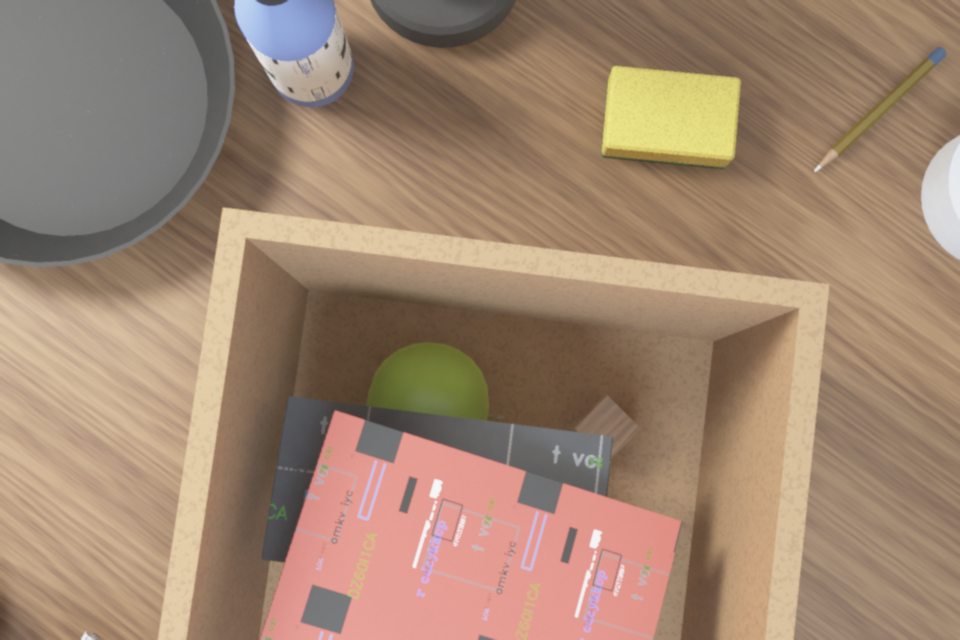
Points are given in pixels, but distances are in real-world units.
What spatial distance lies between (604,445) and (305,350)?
0.763 feet

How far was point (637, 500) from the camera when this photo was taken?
2.594 feet

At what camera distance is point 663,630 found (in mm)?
783

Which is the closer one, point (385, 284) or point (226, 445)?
point (226, 445)

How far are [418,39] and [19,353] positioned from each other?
34.1 cm

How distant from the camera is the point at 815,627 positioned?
0.786 metres

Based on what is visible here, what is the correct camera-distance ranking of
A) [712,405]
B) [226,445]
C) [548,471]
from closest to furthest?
[226,445], [548,471], [712,405]

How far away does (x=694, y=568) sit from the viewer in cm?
76.6

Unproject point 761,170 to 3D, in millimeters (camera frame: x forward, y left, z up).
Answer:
(815, -192, 102)

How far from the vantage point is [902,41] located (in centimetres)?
82.3

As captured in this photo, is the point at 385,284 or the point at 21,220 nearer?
the point at 385,284

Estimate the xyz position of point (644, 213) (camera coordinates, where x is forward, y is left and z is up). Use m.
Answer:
(0.812, -0.112, 0.072)

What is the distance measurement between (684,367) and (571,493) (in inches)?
7.28

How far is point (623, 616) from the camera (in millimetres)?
642

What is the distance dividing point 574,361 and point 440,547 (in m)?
0.210

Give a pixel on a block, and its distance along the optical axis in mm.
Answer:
(608, 423), 765 mm

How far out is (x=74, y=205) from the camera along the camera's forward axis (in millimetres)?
808

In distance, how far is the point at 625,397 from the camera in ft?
2.615
